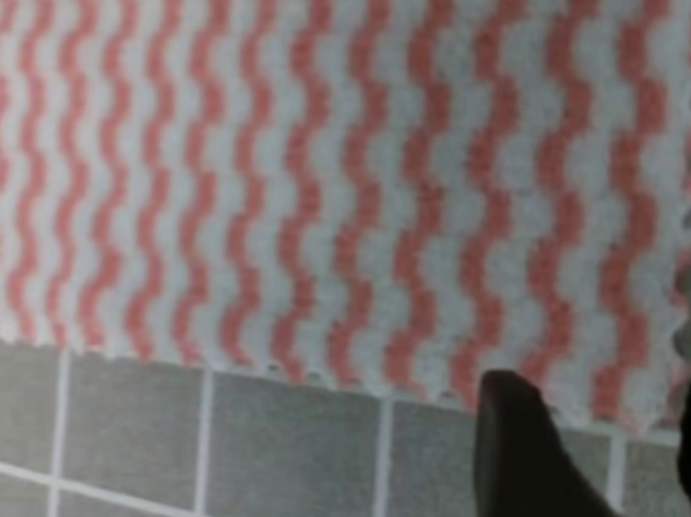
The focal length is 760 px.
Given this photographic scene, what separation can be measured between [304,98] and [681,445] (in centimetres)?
11.0

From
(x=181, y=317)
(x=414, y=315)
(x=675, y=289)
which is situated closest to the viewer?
(x=675, y=289)

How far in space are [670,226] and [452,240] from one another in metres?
0.042

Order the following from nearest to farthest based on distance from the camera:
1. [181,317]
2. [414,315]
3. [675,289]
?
[675,289], [414,315], [181,317]

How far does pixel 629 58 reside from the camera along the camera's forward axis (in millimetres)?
154

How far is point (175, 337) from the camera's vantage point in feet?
0.637

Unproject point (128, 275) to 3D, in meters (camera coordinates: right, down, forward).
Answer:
(-0.058, 0.005, 0.201)

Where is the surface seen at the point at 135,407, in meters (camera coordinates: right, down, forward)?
(-0.055, 0.040, 0.199)

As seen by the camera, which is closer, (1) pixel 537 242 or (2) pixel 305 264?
(1) pixel 537 242

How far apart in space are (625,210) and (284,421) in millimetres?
90

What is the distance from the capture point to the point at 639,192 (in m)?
0.152

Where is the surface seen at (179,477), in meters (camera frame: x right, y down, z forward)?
(-0.042, 0.056, 0.193)

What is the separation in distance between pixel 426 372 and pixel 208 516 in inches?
2.71

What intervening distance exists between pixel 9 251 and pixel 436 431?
0.134 m

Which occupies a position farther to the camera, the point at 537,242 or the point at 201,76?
the point at 201,76

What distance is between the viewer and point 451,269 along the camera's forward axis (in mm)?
166

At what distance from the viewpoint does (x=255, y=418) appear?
0.185 metres

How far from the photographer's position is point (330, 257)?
0.178 metres

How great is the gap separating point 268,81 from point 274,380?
0.073 metres

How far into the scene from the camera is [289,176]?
0.183 m

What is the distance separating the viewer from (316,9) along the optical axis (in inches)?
7.16

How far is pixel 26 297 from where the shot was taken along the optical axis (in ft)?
0.705

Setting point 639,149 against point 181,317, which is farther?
point 181,317
